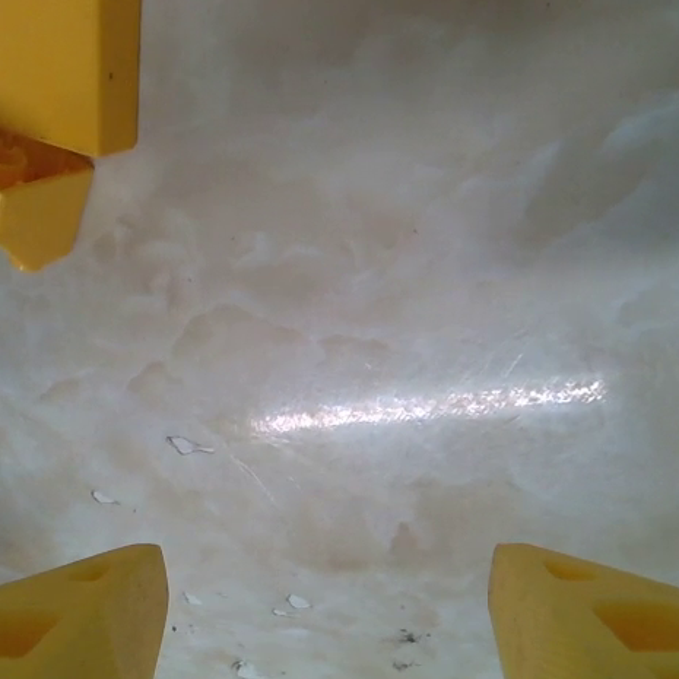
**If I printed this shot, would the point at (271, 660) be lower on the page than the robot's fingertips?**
yes

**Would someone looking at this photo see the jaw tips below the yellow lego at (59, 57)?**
yes

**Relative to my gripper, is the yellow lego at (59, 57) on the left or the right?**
left

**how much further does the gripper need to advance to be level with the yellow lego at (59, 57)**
approx. 6.8 cm

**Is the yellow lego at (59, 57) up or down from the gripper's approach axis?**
up

